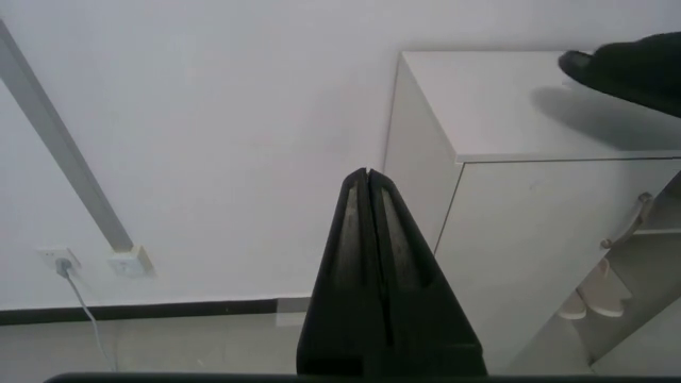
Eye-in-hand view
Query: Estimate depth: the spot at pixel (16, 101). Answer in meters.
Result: roughly 0.584 meters
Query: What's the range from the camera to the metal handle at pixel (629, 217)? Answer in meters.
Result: roughly 0.458 meters
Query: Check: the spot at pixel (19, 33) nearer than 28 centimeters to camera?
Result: no
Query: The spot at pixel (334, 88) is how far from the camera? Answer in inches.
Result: roughly 25.1 inches
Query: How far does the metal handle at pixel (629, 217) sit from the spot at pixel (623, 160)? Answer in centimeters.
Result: roughly 12.4 centimeters
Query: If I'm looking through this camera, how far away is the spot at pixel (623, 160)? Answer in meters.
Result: roughly 0.383 meters
